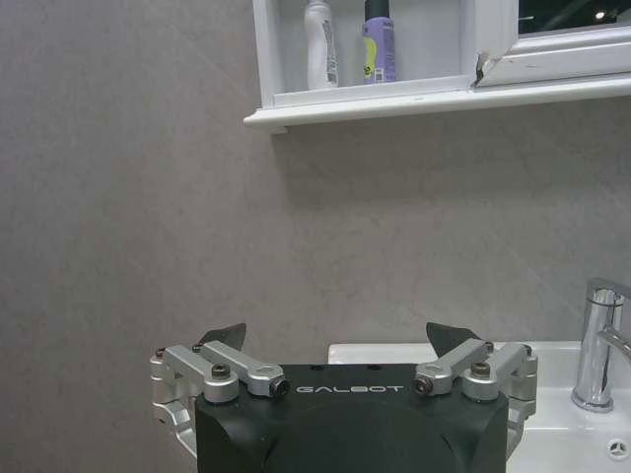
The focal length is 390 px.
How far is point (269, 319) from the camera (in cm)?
66.1
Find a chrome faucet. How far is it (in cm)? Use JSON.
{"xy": [605, 295], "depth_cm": 50.5}
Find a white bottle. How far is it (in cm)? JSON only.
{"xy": [318, 22], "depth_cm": 50.8}
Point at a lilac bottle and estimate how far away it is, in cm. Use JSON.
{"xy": [380, 69], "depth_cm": 51.0}
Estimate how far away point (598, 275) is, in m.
0.59
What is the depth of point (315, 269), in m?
0.63
